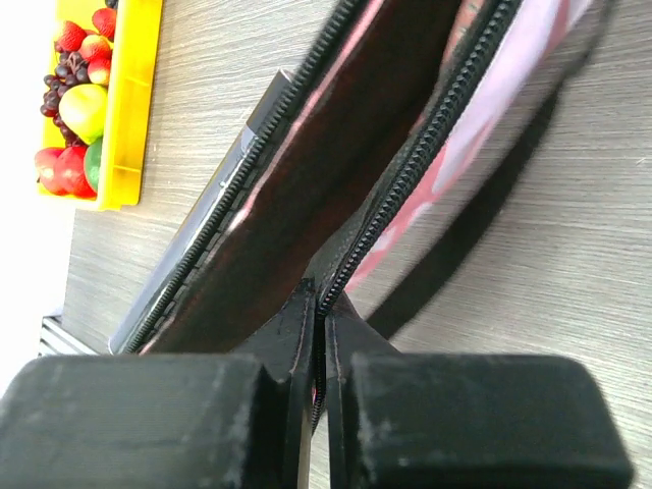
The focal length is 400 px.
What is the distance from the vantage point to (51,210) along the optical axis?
2.471 feet

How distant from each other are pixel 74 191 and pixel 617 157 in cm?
66.4

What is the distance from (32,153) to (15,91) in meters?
0.105

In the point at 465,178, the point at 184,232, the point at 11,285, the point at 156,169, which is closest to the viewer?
the point at 465,178

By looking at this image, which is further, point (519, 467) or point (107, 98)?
point (107, 98)

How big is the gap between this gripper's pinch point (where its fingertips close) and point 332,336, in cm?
5.5

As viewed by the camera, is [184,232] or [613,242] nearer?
[613,242]

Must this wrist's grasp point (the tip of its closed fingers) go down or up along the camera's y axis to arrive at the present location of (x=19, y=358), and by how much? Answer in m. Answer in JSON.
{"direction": "down", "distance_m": 0.201}

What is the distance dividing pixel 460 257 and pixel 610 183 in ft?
0.350

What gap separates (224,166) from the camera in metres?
0.379

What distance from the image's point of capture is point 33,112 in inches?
27.79

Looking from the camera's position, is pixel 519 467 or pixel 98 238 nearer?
pixel 519 467

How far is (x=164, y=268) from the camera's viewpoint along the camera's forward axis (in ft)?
1.423

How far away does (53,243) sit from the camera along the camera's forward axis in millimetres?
766

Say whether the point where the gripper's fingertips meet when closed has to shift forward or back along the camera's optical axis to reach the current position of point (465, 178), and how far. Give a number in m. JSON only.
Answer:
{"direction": "forward", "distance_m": 0.158}

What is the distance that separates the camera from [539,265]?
274mm

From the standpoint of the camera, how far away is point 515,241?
0.930 feet

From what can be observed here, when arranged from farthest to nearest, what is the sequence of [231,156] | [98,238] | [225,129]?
1. [98,238]
2. [225,129]
3. [231,156]

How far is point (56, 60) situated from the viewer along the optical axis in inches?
26.86

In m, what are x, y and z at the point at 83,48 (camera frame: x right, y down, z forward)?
(-0.344, -0.275, 0.555)

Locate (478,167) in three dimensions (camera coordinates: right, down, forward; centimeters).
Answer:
(11.4, -5.8, 30.1)

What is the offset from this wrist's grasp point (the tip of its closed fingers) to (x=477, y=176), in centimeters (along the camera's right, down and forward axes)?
(11.6, -6.9, 15.2)

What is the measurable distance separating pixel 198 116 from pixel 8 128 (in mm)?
422

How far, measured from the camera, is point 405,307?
1.083 ft

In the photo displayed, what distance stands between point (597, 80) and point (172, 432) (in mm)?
320

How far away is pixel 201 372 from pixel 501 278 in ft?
0.945

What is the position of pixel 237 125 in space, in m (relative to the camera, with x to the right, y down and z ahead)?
(-0.105, -0.138, 0.466)
